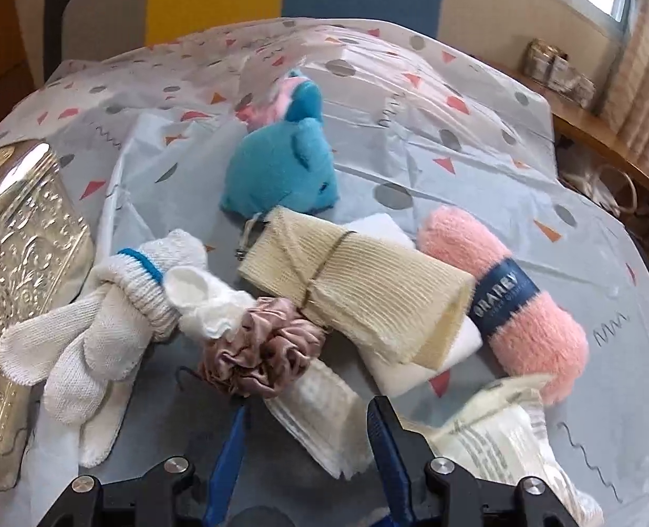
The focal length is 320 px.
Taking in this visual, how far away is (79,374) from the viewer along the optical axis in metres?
0.105

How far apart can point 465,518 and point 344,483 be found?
0.081 metres

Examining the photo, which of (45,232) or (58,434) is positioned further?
(45,232)

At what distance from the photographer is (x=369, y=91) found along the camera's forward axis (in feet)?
0.971

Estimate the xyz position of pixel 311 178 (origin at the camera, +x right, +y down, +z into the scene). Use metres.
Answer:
(-0.007, -0.047, 0.174)

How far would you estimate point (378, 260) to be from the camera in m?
0.128

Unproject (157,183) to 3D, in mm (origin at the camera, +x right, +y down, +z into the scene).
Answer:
(-121, -63, 211)

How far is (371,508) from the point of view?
10.6 cm

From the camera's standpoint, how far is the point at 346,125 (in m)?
0.281

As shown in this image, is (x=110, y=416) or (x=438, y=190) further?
(x=438, y=190)

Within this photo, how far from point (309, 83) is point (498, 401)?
0.186 metres

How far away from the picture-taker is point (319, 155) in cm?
17.0

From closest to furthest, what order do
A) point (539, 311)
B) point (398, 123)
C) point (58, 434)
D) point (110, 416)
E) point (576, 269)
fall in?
1. point (58, 434)
2. point (110, 416)
3. point (539, 311)
4. point (576, 269)
5. point (398, 123)

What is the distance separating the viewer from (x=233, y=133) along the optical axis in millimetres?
245

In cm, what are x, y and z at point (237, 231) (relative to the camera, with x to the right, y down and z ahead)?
(-5.7, -2.2, 20.7)

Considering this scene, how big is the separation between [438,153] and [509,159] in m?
0.121

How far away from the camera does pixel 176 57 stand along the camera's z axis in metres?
0.594

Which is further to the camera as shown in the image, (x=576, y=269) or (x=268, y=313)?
(x=576, y=269)

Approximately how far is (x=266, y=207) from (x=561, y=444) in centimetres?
22.1

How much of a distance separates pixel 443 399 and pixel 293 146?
5.98 inches

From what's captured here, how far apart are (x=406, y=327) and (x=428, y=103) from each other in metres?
0.312

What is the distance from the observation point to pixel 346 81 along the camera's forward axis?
11.47 inches

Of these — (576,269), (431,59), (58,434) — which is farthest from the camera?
(431,59)
